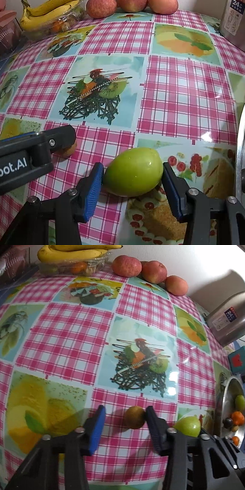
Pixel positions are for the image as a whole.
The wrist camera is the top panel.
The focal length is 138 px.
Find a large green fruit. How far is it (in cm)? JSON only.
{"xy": [134, 171], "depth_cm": 9.4}
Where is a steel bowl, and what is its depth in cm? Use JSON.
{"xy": [244, 119], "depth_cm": 10.0}
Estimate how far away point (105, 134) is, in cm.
14.4
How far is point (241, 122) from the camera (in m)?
0.100
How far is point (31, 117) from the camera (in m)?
0.166
